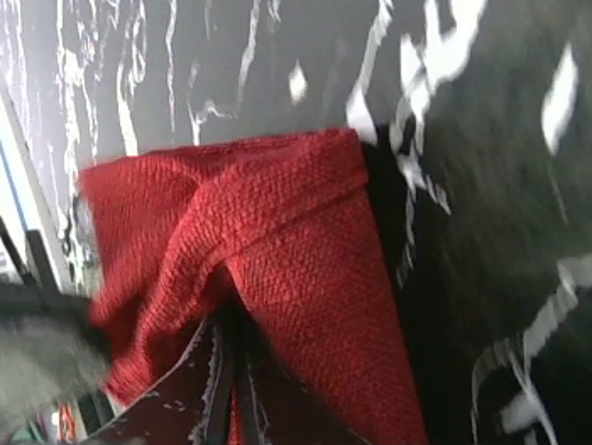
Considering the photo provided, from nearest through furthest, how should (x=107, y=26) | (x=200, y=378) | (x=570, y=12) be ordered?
(x=570, y=12)
(x=200, y=378)
(x=107, y=26)

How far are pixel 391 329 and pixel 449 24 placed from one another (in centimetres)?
4.6

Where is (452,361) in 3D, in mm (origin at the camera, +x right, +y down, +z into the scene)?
(24, 21, 103)

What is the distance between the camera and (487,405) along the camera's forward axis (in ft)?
0.32

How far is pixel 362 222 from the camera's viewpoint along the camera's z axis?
10.8 centimetres

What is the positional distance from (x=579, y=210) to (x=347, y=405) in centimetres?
3.9

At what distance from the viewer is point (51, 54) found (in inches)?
13.03

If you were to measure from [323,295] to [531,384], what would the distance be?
32 millimetres

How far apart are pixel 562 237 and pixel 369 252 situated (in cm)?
3.2

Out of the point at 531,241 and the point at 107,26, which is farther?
the point at 107,26

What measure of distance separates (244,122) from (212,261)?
0.167 feet

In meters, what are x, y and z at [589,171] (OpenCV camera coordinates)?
(0.033, -0.006, 0.077)

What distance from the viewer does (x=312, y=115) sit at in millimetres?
126

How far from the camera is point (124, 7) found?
0.21 metres

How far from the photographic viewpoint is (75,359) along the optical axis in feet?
0.42

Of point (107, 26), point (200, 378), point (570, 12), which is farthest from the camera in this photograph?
point (107, 26)

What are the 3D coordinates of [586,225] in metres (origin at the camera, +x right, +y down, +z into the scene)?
(0.033, 0.000, 0.079)

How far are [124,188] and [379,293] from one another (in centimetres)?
5.7

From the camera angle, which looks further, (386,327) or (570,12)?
(386,327)

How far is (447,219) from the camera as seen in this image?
0.10 meters

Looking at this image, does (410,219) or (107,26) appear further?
(107,26)

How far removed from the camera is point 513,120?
86 mm

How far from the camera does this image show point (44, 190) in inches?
16.79
